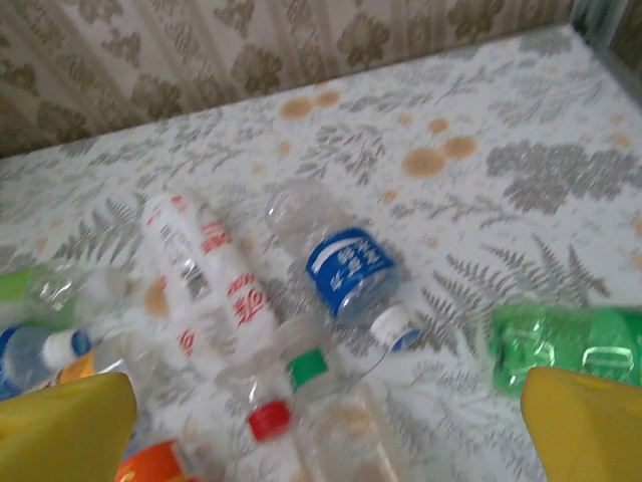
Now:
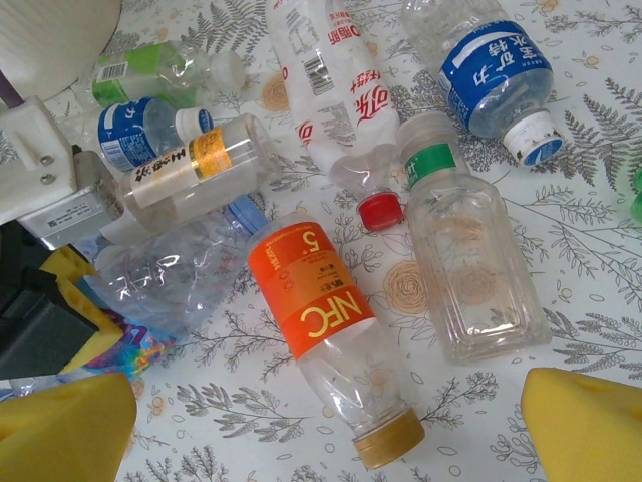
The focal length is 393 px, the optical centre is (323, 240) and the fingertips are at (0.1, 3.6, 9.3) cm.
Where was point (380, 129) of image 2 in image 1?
[259, 331]
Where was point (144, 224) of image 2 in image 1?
out of view
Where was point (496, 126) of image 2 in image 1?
[362, 317]
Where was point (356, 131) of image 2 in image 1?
[237, 334]
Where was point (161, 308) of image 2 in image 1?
out of view
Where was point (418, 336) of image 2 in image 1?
out of view
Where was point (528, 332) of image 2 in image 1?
out of view
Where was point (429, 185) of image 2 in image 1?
[308, 394]
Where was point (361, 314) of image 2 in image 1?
out of view
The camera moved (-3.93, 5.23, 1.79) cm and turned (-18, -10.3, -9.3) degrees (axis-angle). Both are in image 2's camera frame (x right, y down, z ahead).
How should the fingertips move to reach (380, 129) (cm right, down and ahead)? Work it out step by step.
In image 1: (259, 331)
Lens distortion: small
With the camera's turn undone = (259, 331) rotated by (18, 10.3, 9.3) degrees = (328, 200)
Shift in y = 200 - 129 = 71 px
Pixels from centre = 200 - 240 = -40 px
Depth = (focal length * move down - pixels from centre * move ahead) / shift = (393 * 5.23 - (-40) * 1.79) / 71 = (2055.39 - (-71.6)) / 71 = 2126.99 / 71 = 30.0 cm
Right of the camera = (x - centre x) * depth / focal length = (380 - 323) * 30.0 / 393 = 4.4 cm
Down from the camera = (y - centre y) * depth / focal length = (129 - 240) * 30.0 / 393 = -8.5 cm
Offset = (right, down, depth) - fingertips = (4.4, -8.5, 30.0) - (0.1, 3.6, 9.3) = (4.3, -12.1, 20.7) cm
Between the fingers? no
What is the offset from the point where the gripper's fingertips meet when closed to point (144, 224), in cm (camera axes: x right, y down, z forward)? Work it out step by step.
In image 1: out of view, so can't triangulate
Estimated depth: about 31.4 cm
Right of the camera = (x - centre x) * depth / focal length = (144 - 323) * 31.4 / 393 = -14.3 cm
Down from the camera = (y - centre y) * depth / focal length = (224 - 240) * 31.4 / 393 = -1.3 cm
Offset = (right, down, depth) - fingertips = (-14.3, -1.3, 31.4) - (0.1, 3.6, 9.3) = (-14.4, -4.9, 22.1) cm
Between the fingers? no
